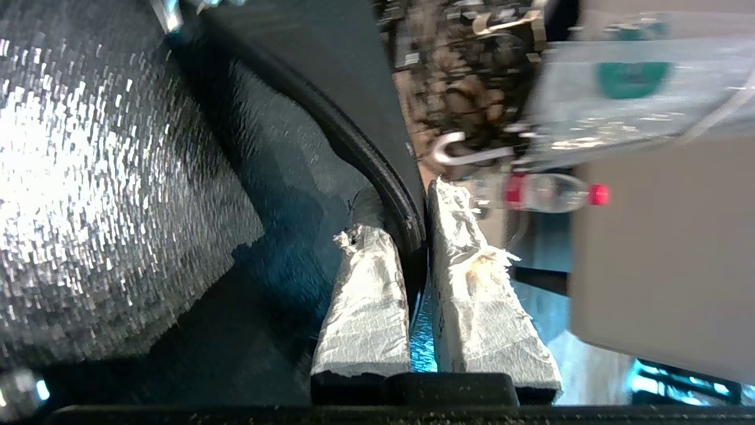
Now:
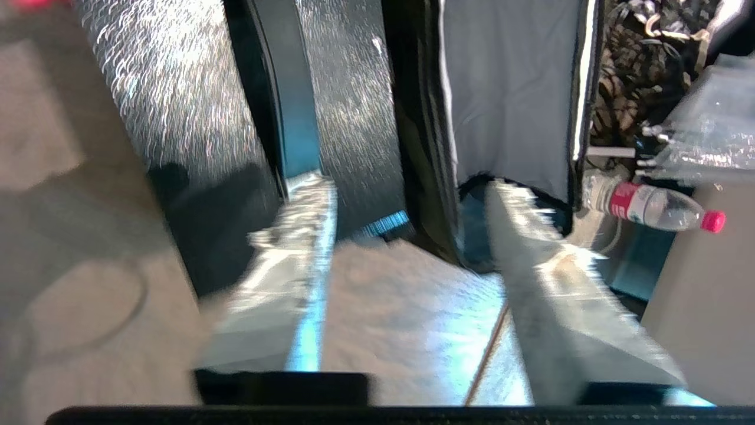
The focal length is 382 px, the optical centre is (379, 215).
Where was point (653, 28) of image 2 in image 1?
[488, 25]
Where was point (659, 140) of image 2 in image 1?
[522, 138]
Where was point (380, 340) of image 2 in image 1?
out of view
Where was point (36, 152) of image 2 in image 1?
out of view
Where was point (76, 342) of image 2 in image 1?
out of view
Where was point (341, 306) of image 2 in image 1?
out of view
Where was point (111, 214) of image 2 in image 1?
out of view
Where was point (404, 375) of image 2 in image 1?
out of view
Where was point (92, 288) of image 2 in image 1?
out of view
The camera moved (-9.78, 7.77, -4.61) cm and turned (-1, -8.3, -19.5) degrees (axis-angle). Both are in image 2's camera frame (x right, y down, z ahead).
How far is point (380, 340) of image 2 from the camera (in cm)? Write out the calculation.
In image 1: out of view, so can't triangulate
Estimated depth ≈ 53.0 cm
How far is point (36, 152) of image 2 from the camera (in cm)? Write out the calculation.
In image 1: out of view, so can't triangulate
Estimated depth ≈ 27.5 cm
